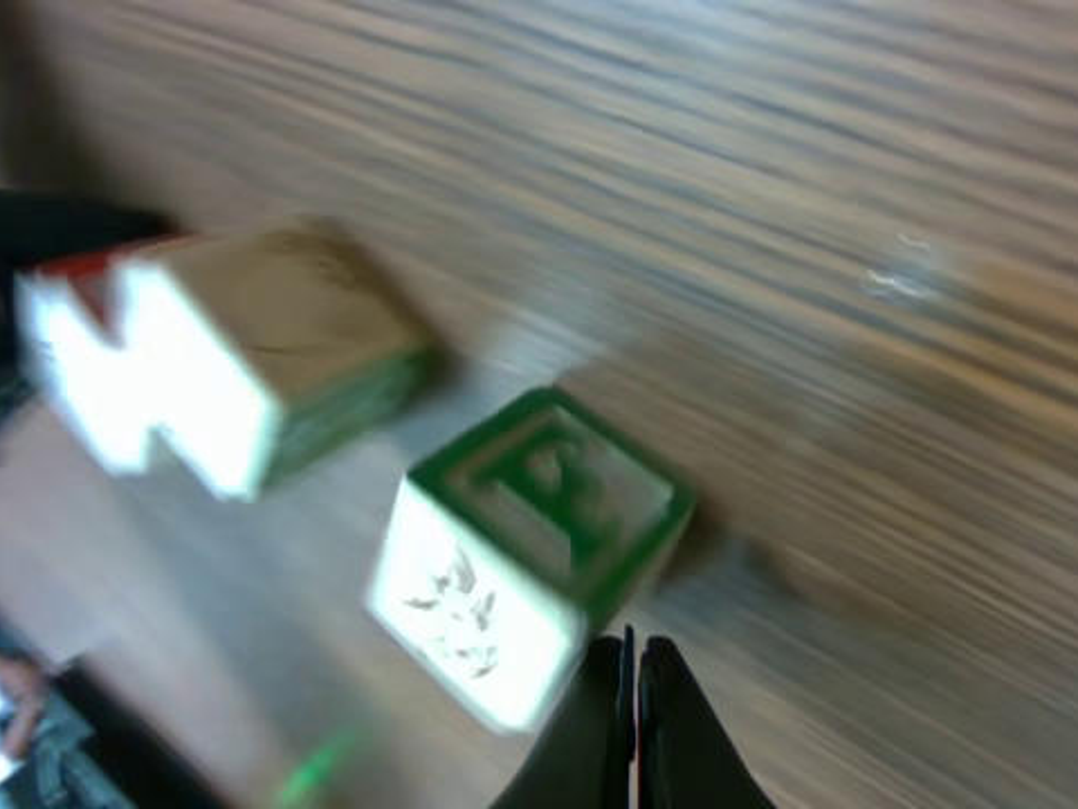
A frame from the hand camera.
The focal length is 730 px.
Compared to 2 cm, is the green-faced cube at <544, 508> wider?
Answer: Yes.
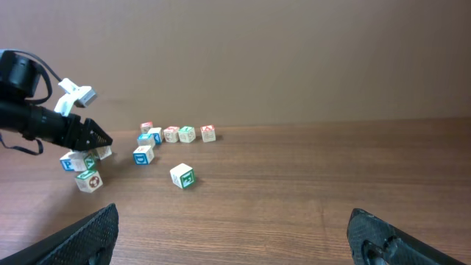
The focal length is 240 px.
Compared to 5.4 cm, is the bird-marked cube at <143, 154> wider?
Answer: No.
